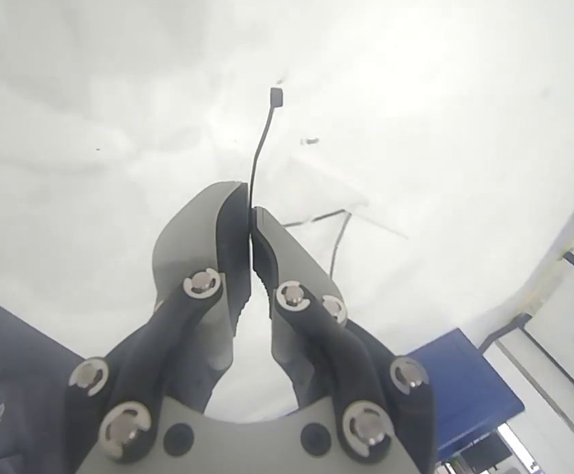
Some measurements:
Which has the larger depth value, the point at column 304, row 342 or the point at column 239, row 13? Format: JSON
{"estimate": "point at column 239, row 13"}

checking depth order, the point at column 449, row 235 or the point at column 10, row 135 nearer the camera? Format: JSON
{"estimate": "point at column 10, row 135"}

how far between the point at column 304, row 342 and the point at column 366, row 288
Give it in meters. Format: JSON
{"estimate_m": 0.293}

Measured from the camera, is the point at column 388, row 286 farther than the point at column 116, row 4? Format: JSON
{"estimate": true}

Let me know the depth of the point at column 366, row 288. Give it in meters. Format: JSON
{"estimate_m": 0.364}

